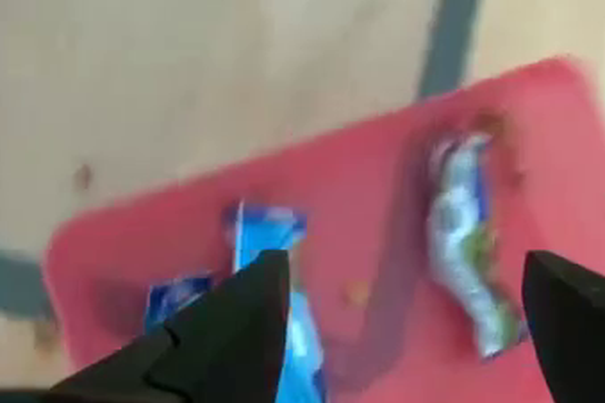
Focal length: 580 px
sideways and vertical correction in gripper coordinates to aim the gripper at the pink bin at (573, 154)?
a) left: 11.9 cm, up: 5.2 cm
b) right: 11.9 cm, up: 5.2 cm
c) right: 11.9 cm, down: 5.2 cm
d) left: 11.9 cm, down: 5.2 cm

c

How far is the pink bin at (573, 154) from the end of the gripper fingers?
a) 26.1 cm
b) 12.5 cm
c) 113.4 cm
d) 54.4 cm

a

